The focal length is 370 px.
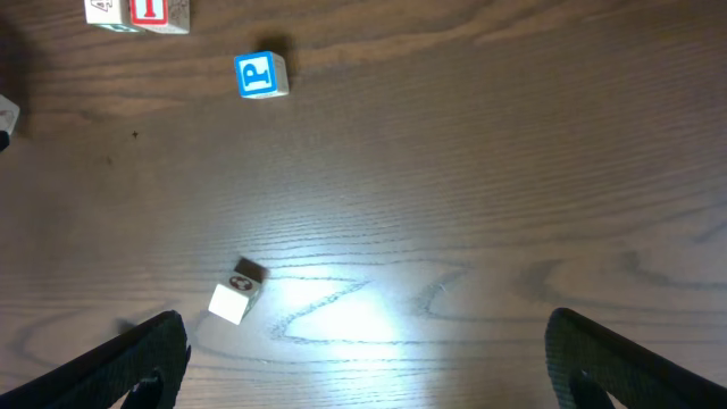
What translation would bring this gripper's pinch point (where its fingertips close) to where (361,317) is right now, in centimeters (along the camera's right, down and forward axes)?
(0.2, 7.1, 24.6)

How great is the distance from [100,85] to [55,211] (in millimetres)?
137

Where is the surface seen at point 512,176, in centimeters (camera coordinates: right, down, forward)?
(12.3, -2.1, 29.5)

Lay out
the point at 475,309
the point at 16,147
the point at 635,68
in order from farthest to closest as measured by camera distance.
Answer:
1. the point at 16,147
2. the point at 475,309
3. the point at 635,68

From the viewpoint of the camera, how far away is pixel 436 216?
0.311 m

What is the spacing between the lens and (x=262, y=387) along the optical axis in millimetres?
372

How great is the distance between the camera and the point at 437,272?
32.1 centimetres

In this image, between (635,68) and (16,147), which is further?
(16,147)

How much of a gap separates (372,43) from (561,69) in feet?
0.474

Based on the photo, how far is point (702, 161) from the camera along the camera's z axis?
0.275 m

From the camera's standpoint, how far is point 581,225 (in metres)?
0.297

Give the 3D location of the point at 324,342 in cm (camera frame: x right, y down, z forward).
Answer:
(-3.4, 13.4, 35.1)

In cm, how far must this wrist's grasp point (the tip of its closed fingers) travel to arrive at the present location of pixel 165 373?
4.7

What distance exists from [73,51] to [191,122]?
122 millimetres

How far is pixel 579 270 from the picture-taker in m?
0.305

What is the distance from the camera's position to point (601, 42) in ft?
0.874

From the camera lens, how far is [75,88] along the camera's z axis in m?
0.328

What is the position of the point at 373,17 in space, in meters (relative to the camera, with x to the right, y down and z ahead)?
(0.010, -0.143, 0.284)

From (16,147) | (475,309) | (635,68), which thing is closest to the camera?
(635,68)

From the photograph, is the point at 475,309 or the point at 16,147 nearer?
the point at 475,309

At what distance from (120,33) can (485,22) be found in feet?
0.988

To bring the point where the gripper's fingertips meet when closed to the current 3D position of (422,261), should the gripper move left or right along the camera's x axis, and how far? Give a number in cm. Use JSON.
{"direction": "right", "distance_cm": 5.4}

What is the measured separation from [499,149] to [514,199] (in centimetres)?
4.3

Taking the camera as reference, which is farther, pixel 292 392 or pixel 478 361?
pixel 292 392

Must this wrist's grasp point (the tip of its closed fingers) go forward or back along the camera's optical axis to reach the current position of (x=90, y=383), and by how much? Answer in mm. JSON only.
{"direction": "back", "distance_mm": 31}

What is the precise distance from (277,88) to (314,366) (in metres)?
0.260

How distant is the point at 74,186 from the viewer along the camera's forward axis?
350 mm
